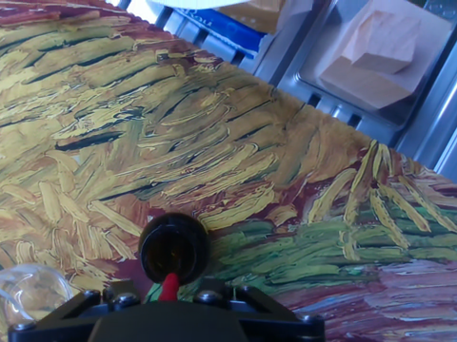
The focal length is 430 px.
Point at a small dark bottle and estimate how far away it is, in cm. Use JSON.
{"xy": [174, 238], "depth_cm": 29.7}
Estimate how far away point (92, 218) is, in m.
0.40
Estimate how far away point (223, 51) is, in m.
0.40
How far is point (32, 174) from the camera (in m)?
0.40
